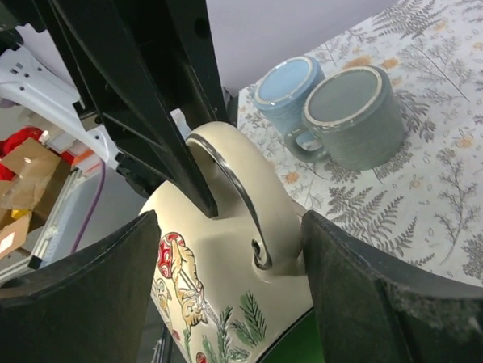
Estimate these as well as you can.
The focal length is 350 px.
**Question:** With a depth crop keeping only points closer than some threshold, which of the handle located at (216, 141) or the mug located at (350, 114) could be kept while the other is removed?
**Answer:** the handle

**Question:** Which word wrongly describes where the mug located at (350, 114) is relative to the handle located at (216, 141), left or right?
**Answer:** left

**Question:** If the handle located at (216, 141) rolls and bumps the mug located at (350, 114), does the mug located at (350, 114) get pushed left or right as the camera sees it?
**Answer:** right

